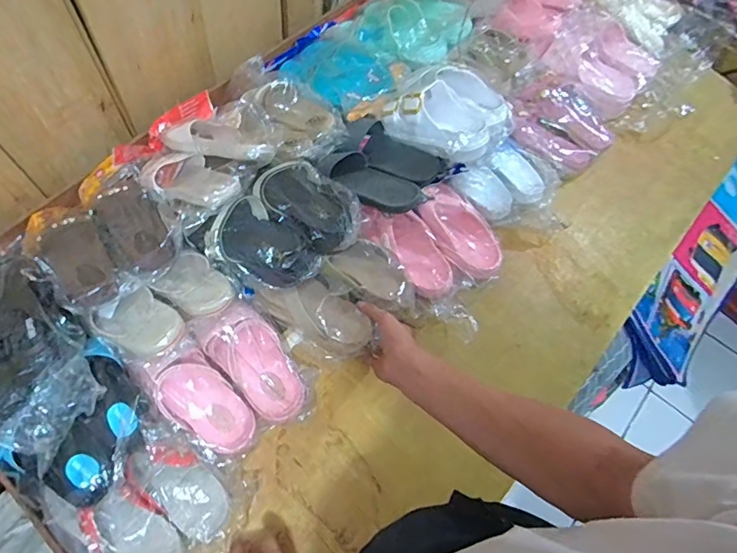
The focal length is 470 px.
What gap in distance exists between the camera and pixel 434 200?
0.806m

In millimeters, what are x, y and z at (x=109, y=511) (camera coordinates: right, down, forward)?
(-323, 291, 558)

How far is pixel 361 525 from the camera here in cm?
65.2

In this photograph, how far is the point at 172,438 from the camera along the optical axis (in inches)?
23.73

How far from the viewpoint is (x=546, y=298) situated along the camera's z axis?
843 mm

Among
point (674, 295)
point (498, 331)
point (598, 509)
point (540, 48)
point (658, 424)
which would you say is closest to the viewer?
point (598, 509)

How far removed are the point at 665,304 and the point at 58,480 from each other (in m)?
1.178

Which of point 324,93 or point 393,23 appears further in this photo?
point 393,23

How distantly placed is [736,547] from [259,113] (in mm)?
809

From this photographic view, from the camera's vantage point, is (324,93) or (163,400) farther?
(324,93)

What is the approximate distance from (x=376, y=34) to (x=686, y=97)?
0.658 meters

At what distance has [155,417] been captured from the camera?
60.8cm

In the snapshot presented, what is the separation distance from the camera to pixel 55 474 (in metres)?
0.533

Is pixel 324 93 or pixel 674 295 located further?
pixel 674 295

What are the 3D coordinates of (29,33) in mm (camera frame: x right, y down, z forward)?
(-459, -328, 597)

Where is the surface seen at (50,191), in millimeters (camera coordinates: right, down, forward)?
(-557, -149, 776)

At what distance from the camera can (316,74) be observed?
0.898 m

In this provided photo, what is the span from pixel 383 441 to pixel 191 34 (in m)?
0.771

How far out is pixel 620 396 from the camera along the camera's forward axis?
1.564 metres

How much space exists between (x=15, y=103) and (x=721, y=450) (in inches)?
34.86

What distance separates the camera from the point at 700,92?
3.534ft

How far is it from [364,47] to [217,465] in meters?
0.800

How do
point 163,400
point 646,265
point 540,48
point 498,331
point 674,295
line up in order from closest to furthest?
point 163,400 < point 498,331 < point 646,265 < point 540,48 < point 674,295
